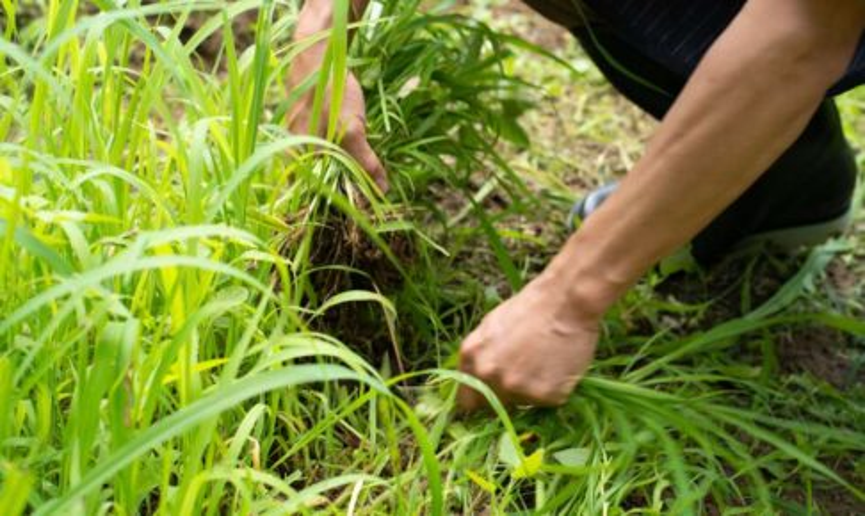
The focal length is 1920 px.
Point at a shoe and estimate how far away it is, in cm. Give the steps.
Position in the image: (757, 239)
Edge pixels: (575, 207), (842, 232)
Size in the image = sqrt((842 - 575)^2 + (232 - 207)^2) = 268 px
Actual size ≈ 26.0 cm
Distance = focal length * actual size / size in the image = 1920 * 26.0 / 268 = 186.3 cm
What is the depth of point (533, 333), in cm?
148.8
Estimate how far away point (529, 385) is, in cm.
150.1
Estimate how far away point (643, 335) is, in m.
1.759
